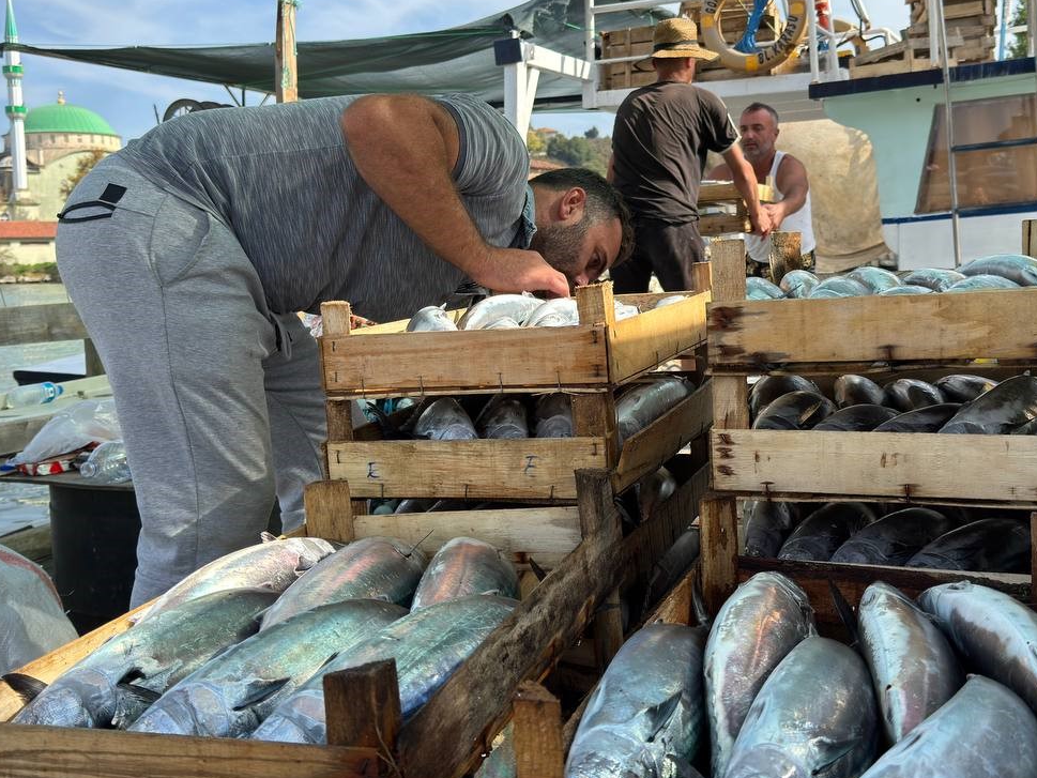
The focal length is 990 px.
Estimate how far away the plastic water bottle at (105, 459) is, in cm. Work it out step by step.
Opposite edges: (79, 469), (130, 469)
Physical span ≈ 22.6 cm
Apparent span = 130 − 79 = 51 px
Depth = focal length × physical span / apparent span = 990 × 22.6 / 51 = 438.7 cm
